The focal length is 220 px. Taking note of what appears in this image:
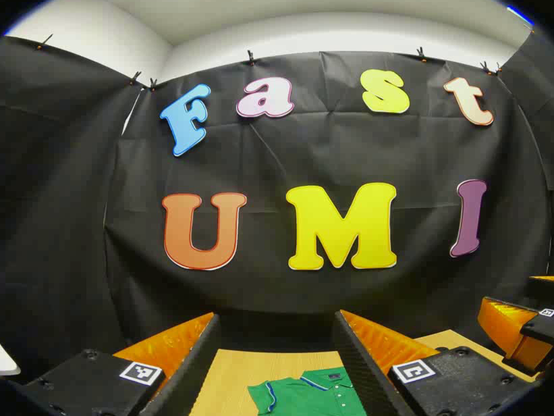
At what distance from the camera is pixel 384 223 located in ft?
1.981

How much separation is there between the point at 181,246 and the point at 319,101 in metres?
0.770

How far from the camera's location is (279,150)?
70.9cm

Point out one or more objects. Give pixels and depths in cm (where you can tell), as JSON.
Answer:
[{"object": "light wooden table", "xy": [221, 402]}, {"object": "black cloth wall", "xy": [329, 152], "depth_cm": 66.4}, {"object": "green polo shirt", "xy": [310, 408]}]

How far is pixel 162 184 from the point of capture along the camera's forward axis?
29.16 inches

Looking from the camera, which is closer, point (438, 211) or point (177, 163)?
point (438, 211)

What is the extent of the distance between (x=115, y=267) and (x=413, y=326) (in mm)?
1187

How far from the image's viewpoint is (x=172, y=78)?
83.4 cm

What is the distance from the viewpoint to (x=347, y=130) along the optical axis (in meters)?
0.661

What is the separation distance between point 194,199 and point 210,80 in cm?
65.6

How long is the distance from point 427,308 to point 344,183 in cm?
61.0

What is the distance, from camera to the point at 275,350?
0.600 meters

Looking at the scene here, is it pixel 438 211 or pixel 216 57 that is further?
pixel 216 57

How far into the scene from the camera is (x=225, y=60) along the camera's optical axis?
828 millimetres

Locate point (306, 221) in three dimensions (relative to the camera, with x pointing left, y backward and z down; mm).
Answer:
(-90, -648, 47)

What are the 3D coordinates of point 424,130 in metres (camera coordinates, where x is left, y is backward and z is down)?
(-0.552, -0.623, -0.337)

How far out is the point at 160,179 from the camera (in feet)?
2.442

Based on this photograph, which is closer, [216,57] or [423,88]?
[423,88]
